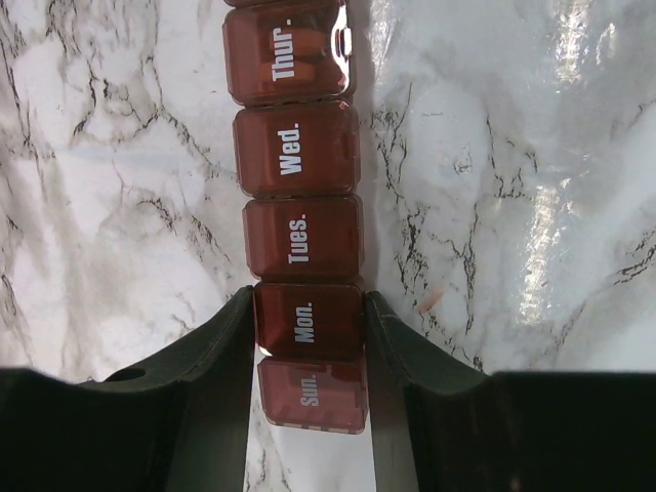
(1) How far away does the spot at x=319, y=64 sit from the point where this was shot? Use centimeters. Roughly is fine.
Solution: 12 cm
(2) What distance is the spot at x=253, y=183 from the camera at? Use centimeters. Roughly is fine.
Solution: 13 cm
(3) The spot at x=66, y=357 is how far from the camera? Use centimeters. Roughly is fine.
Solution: 20 cm
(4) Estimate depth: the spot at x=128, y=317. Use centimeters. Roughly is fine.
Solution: 19 cm
